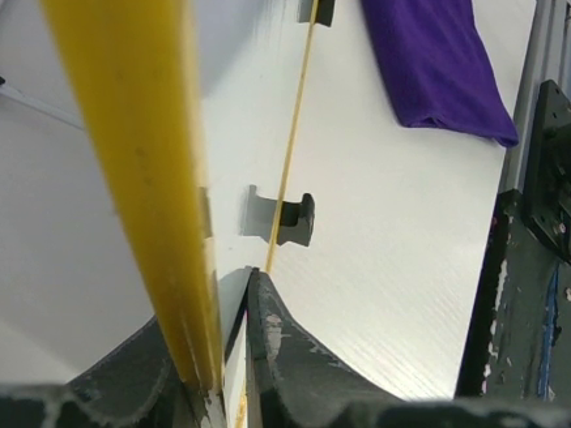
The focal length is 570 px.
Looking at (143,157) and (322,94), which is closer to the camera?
(143,157)

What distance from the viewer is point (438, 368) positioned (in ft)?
1.137

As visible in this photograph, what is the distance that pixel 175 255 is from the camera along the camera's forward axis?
0.066 m

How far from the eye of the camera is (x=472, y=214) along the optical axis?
42.7 cm

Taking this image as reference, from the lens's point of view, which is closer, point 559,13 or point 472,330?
point 472,330

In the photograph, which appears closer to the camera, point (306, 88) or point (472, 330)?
point (306, 88)

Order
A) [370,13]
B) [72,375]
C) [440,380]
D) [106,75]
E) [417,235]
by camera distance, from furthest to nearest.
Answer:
[370,13] → [417,235] → [440,380] → [72,375] → [106,75]

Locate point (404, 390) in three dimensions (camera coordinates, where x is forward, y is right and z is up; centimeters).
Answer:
(32.2, 6.5, -9.9)

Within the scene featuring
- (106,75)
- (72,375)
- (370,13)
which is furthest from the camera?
(370,13)

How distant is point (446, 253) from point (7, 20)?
0.974 feet

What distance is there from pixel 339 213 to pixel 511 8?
399 millimetres

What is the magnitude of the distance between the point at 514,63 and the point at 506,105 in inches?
2.65

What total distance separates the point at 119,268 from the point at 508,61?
0.460 m

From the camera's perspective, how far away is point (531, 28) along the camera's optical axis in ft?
2.040

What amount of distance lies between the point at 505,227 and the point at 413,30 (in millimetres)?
165

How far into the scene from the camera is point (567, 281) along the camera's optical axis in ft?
1.581

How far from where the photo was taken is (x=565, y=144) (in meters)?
0.511

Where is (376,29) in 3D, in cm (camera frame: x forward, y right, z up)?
(40.8, 6.3, 13.1)

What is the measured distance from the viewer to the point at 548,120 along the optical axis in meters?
0.541

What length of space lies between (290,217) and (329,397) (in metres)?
0.207

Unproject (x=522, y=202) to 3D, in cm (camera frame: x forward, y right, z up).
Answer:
(47.3, 18.8, 0.9)

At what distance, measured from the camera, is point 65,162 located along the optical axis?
0.752 feet

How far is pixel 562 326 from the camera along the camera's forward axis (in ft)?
1.492
